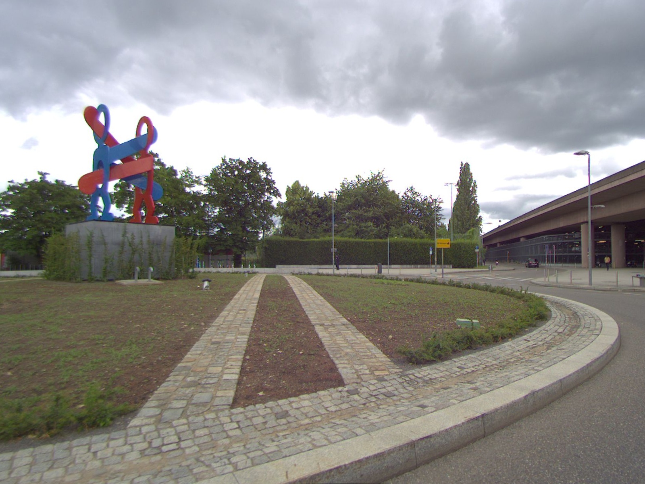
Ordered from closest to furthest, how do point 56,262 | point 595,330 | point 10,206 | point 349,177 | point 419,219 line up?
point 595,330
point 56,262
point 10,206
point 419,219
point 349,177

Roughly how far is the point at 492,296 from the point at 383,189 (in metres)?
51.4

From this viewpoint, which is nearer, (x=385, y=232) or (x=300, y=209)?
(x=385, y=232)

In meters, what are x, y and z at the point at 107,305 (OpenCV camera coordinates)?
(-4.80, 1.37, 9.20)

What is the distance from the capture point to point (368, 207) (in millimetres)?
59348

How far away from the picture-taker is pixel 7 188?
51.4 meters

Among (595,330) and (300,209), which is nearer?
(595,330)

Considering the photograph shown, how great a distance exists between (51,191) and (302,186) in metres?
34.8

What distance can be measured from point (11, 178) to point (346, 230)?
42372 mm

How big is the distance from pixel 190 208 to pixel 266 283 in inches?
1589

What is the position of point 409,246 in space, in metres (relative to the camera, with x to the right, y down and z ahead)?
(12.41, 0.57, 55.98)

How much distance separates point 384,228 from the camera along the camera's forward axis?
196ft

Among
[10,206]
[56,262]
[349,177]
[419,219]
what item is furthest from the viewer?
[349,177]

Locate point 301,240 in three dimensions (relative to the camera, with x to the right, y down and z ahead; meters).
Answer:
(-2.74, -0.26, 54.00)

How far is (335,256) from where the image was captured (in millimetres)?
54560

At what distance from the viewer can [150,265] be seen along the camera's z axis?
57.6ft

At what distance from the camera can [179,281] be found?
51.3ft

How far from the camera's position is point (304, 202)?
68.2 meters

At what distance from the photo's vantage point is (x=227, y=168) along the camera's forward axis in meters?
53.4

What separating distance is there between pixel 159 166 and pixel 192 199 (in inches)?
239

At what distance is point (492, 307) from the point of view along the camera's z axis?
34.2 feet

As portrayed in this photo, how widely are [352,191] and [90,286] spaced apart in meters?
50.1
